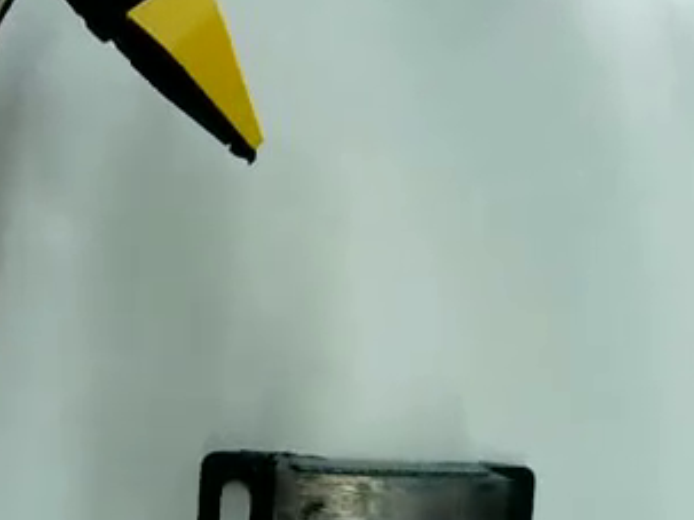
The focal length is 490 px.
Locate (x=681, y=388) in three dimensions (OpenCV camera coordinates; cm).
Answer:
(18.4, 5.8, 21.2)

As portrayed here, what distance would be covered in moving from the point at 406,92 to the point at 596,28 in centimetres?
18.8

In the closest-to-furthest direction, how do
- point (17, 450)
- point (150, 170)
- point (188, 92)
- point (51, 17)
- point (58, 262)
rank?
point (188, 92) < point (17, 450) < point (58, 262) < point (150, 170) < point (51, 17)

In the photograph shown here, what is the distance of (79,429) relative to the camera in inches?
6.66

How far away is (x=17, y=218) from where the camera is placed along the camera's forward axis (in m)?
0.198

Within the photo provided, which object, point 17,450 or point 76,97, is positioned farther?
point 76,97

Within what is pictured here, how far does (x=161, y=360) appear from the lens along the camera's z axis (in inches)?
7.24

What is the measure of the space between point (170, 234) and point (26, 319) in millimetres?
77

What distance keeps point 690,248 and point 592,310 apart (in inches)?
3.91

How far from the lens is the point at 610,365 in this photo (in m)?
0.209

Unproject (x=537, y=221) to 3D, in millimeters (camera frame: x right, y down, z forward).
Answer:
(95, -22, 229)

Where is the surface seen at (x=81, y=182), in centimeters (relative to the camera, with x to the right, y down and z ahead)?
(-12.5, -4.2, 20.8)

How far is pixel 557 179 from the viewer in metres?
0.240

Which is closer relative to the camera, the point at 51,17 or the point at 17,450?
the point at 17,450

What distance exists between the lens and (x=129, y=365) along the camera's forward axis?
7.15 inches

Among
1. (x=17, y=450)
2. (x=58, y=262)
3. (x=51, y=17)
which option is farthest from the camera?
(x=51, y=17)

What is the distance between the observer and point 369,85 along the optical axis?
0.244m

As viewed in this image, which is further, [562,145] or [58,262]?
[562,145]

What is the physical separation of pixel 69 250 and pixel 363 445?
6.12 inches

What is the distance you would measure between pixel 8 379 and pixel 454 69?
0.908 feet

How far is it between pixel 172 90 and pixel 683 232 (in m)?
0.282

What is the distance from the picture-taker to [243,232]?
207 mm

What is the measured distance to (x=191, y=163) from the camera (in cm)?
21.7
